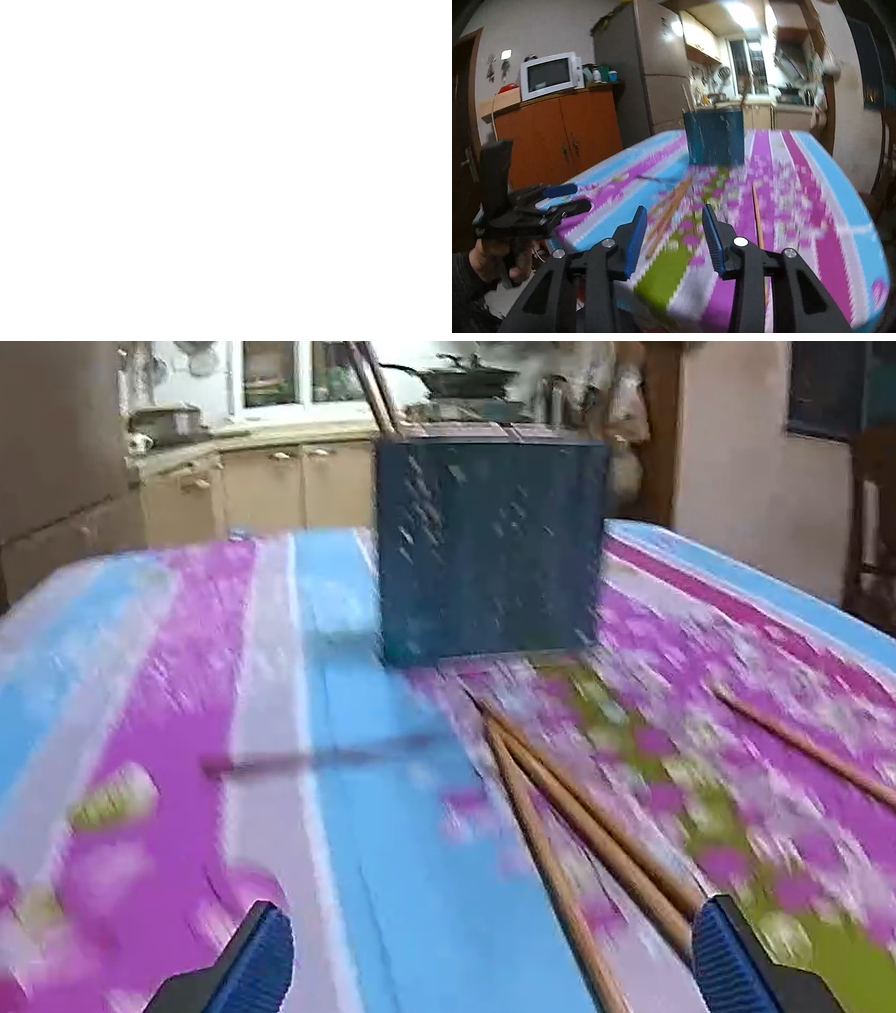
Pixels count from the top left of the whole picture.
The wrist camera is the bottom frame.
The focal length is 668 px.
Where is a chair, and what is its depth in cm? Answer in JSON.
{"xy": [893, 510], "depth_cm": 178.1}
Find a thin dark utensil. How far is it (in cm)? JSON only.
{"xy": [319, 759], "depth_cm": 31.4}
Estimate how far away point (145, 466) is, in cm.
159.6
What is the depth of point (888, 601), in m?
1.87
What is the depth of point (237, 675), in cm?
40.2
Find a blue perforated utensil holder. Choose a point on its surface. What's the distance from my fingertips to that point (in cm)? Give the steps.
Where the fingertips would meet: pixel (486, 900), depth ≈ 13.1 cm
Blue perforated utensil holder: pixel (493, 553), depth ≈ 38.3 cm
Ahead = object depth - fingertip depth = 38.3 - 13.1 = 25.2 cm
Right of the fingertips ≈ 0.3 cm
Down from the fingertips ≈ -13.6 cm
Straight-line distance = √(ahead² + right² + down²) = √(25.2² + 0.3² + (-13.6)²) = 28.6 cm
